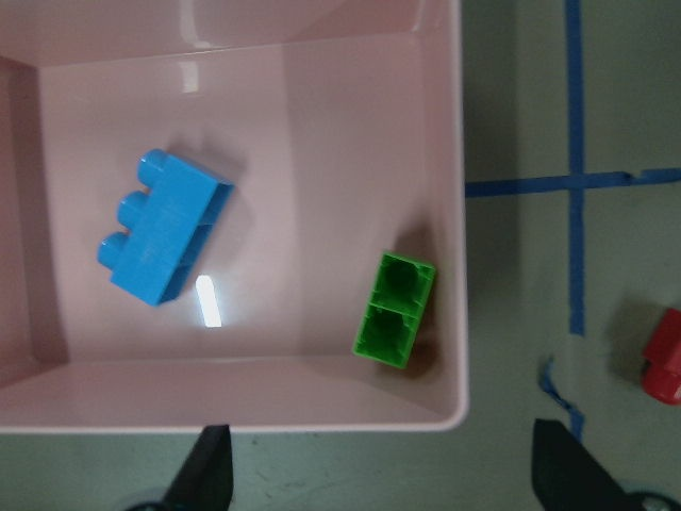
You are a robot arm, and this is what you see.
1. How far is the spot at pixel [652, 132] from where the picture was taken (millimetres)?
From where the picture was taken, the spot at pixel [652, 132] is about 319 mm away.
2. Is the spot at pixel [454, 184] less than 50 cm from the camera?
yes
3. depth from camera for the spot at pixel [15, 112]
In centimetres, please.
Looking through the camera, the spot at pixel [15, 112] is about 35.8 cm away.
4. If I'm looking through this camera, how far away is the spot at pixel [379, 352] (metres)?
The spot at pixel [379, 352] has a depth from the camera of 0.299 m.
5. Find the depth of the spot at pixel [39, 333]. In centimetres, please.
The range from the camera to the spot at pixel [39, 333] is 37.3 cm.
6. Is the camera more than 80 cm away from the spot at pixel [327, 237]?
no
